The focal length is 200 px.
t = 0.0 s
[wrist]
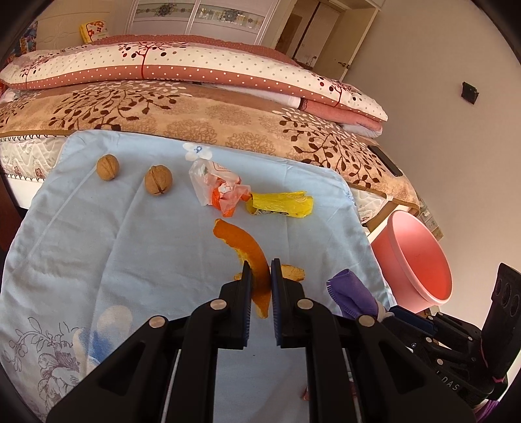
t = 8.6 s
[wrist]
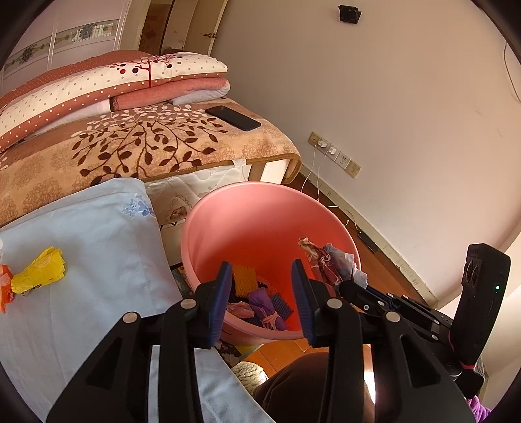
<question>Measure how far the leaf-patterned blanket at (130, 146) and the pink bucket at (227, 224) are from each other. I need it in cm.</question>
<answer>Just about 24.9 centimeters.</answer>
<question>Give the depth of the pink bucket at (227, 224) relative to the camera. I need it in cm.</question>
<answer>I'd estimate 30.6 centimeters.</answer>
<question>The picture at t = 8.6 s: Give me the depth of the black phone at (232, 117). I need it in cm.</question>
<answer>49.3 centimeters or so.</answer>
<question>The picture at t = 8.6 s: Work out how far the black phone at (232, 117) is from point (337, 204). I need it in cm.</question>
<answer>Around 98.8 centimeters, point to point.</answer>
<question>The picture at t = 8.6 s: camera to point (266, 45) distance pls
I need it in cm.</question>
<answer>About 126.9 centimeters from the camera.</answer>
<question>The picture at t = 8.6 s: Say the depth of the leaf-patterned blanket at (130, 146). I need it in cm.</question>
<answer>Somewhere near 31.0 centimeters.</answer>
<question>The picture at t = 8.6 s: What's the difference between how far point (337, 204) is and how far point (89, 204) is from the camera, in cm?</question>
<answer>Around 106.9 centimeters, I think.</answer>
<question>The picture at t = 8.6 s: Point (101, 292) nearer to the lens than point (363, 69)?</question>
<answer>Yes</answer>
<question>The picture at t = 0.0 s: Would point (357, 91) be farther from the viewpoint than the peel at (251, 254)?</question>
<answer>Yes</answer>
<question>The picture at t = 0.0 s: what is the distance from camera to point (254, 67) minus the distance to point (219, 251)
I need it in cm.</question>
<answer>24.5 centimeters farther.</answer>
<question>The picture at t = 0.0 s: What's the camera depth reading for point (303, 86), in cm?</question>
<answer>It's roughly 49.8 centimeters from the lens.</answer>
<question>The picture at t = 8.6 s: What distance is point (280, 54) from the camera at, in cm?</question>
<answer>Maybe 122.1 centimeters.</answer>
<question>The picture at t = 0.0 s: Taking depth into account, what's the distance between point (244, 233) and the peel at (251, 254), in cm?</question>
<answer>Around 1.3 centimeters.</answer>
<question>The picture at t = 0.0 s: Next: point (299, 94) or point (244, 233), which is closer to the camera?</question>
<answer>Point (244, 233), by the look of it.</answer>
